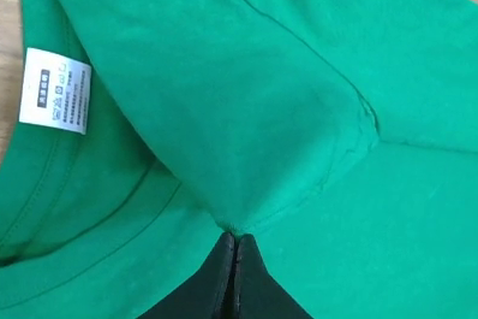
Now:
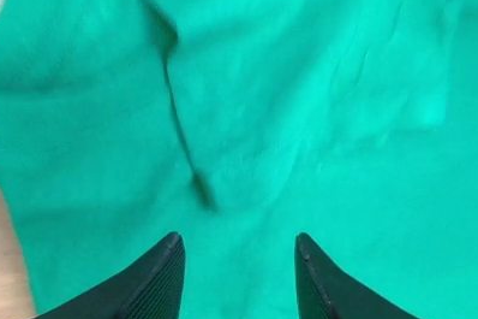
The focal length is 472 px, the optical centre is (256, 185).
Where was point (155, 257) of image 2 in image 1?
on the gripper
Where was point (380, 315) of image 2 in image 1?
on the gripper
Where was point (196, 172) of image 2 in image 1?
hidden
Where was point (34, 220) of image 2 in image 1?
out of view
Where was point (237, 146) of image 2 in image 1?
hidden
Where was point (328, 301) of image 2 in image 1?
on the gripper
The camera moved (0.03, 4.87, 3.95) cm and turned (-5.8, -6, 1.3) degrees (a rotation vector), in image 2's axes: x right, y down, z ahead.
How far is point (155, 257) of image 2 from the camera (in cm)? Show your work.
Match in image 1: it moves with the camera, so can't triangulate
Depth: about 12.1 cm
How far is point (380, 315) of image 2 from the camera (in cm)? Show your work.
Match in image 1: it moves with the camera, so can't triangulate
Depth: about 8.3 cm
